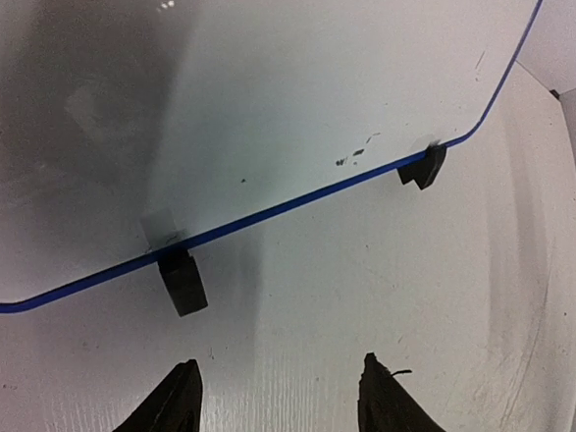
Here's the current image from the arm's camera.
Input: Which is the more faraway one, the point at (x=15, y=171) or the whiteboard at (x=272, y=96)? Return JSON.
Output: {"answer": "whiteboard at (x=272, y=96)"}
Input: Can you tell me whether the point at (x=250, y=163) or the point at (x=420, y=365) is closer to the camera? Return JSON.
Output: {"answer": "point at (x=250, y=163)"}
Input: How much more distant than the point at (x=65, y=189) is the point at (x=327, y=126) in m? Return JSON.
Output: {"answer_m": 0.042}
